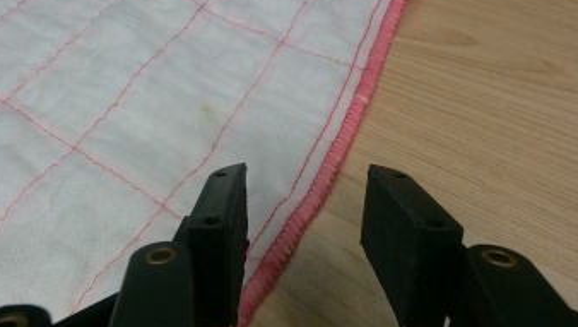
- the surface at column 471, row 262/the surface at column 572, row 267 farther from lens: The surface at column 572, row 267
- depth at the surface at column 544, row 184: 13.9 cm
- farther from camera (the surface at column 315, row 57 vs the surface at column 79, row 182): The surface at column 315, row 57
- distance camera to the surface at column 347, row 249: 12.5 cm
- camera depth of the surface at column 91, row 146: 14.5 cm
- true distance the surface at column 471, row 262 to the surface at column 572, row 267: 8.4 cm
